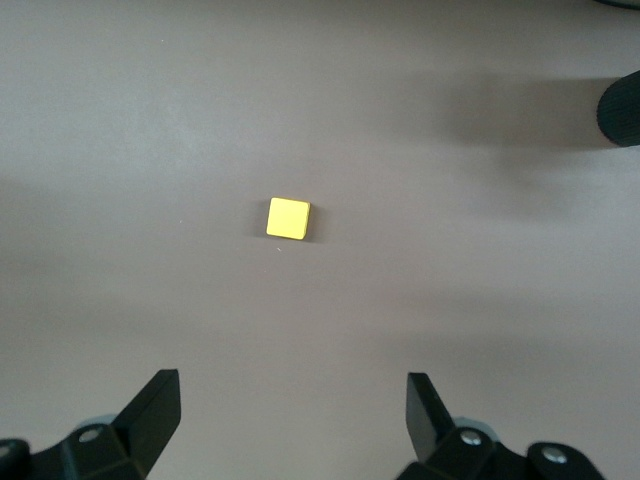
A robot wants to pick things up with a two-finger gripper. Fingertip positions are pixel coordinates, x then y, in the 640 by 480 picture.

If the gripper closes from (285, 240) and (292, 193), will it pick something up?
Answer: Yes

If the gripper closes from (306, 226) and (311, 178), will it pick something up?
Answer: No

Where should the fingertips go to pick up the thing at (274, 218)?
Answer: [[265, 213], [315, 221]]

